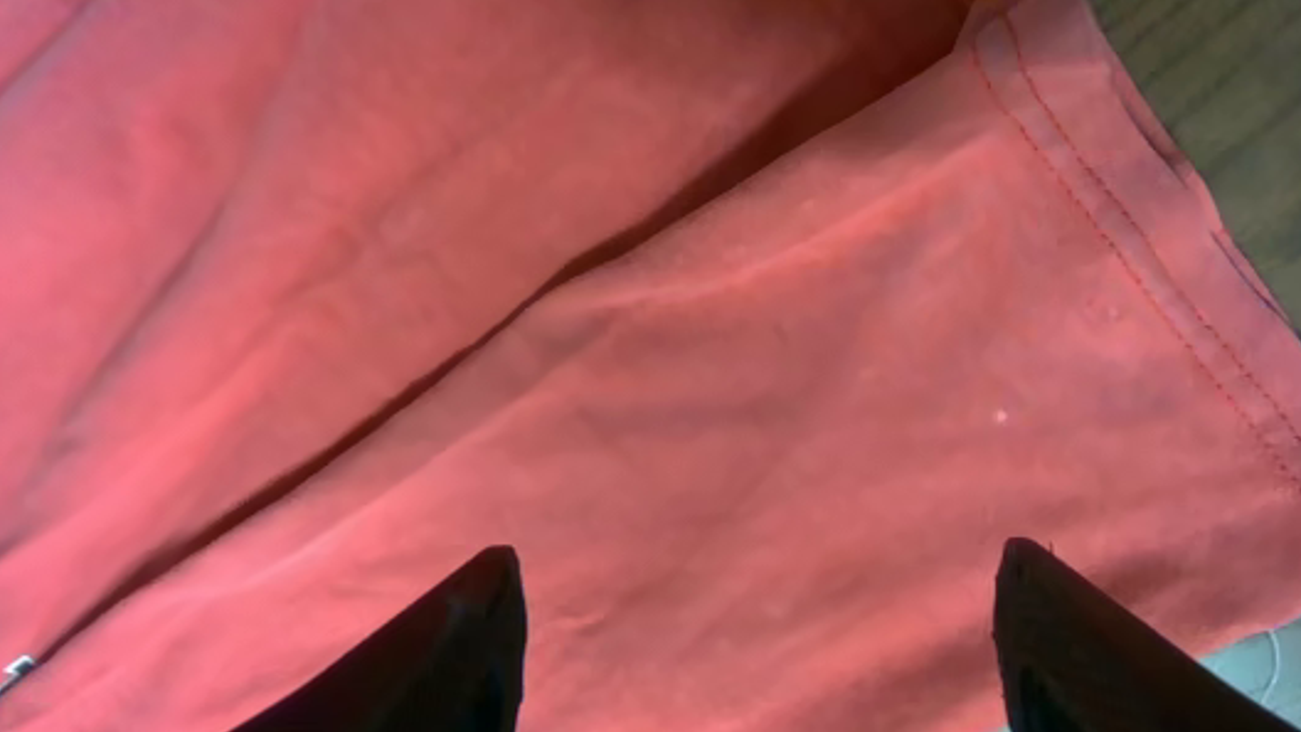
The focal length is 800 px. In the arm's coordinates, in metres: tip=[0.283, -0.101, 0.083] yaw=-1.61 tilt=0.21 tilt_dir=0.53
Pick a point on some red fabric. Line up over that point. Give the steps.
Red fabric: at (385, 333)
Going straight down, the gripper lands at: (802, 361)
Error right in the picture ~ -0.105 m
Error up in the picture ~ 0.002 m
Picture right, in the arm's axes = (cos(yaw), sin(yaw)) = (cos(-1.61), sin(-1.61)) = (-0.039, -0.999)
Picture up, in the arm's axes = (-sin(yaw), cos(yaw)) = (0.999, -0.039)
Move = error right * picture right + error up * picture up = -0.105 * (-0.039, -0.999) + 0.002 * (0.999, -0.039) = (0.006, 0.105) m
Goal = tip + move = (0.283, -0.101) + (0.006, 0.105) = (0.289, 0.004) m
Distance to move = sqrt(0.006**2 + 0.105**2) = 0.105 m
Lined up to begin with (within 0.02 m)? 0.105 >= 0.02, so no
